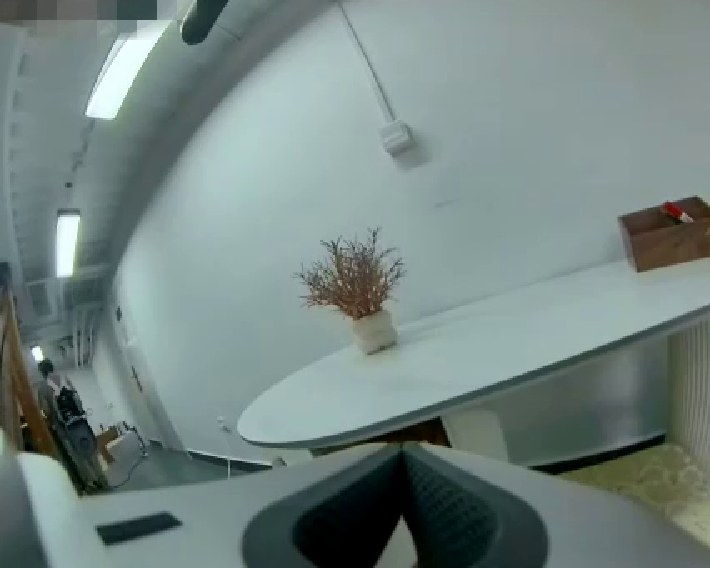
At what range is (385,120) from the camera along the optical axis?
814 millimetres

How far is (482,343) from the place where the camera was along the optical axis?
327 millimetres

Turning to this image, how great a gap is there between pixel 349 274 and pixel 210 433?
2081 mm

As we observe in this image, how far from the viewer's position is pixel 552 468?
0.60 meters

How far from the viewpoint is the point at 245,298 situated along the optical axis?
1.25 meters

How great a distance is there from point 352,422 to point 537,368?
19.8 cm

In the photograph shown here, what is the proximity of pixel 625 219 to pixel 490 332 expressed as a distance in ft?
1.57

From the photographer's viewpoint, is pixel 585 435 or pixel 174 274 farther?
pixel 174 274

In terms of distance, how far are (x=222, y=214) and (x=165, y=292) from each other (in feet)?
3.25

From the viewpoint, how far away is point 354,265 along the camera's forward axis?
0.53m

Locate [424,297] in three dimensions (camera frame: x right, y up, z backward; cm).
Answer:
(22.6, -4.1, -80.6)

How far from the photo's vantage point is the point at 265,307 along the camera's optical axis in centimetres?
118.5

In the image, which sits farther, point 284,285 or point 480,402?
point 284,285

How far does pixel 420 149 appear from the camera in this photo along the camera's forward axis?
2.523 ft

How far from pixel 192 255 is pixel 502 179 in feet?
5.50

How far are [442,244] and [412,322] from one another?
0.27m

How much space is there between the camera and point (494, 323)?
1.318ft

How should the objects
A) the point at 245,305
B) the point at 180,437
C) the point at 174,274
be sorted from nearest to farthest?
the point at 245,305 → the point at 174,274 → the point at 180,437

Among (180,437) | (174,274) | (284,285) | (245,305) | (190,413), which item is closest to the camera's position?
(284,285)

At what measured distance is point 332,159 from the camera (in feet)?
3.07

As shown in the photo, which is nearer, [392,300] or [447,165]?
[447,165]

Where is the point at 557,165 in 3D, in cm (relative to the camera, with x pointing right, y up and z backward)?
(56.6, 36.8, -56.9)

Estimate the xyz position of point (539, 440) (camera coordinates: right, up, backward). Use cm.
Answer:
(63.7, -54.5, -63.6)
